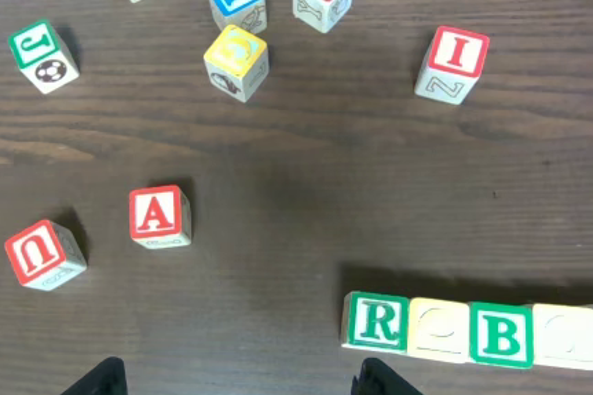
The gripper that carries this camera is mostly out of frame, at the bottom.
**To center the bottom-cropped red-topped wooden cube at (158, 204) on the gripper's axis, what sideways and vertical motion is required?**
Left 45 mm / down 30 mm.

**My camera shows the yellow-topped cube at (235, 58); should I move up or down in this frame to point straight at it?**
Up.

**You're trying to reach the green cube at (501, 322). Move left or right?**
Right.

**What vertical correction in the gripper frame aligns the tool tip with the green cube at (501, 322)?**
Down 71 mm.

